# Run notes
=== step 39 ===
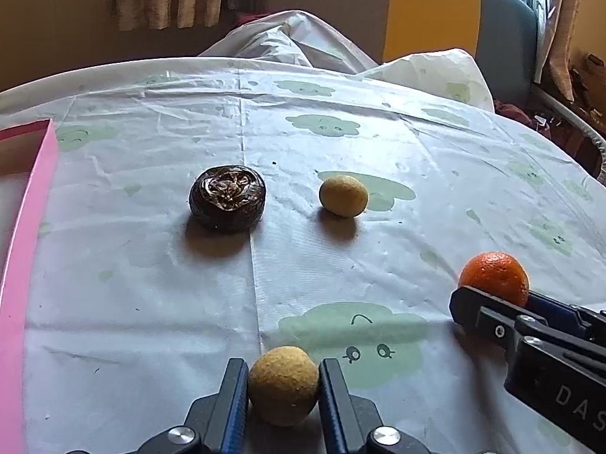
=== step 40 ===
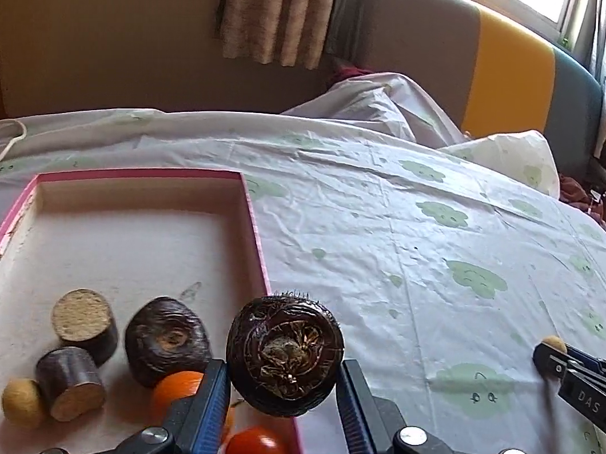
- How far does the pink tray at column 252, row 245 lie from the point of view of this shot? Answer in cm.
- 23.8 cm
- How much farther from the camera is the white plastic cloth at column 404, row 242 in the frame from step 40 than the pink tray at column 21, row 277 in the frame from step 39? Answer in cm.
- 18.4 cm
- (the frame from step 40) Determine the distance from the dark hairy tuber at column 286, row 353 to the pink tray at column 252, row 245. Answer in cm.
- 13.5 cm
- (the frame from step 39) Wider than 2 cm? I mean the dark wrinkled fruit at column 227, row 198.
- yes
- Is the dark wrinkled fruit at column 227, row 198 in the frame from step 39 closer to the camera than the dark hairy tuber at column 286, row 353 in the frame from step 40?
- no
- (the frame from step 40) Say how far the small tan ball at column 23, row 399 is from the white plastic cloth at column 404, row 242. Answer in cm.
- 31.2 cm
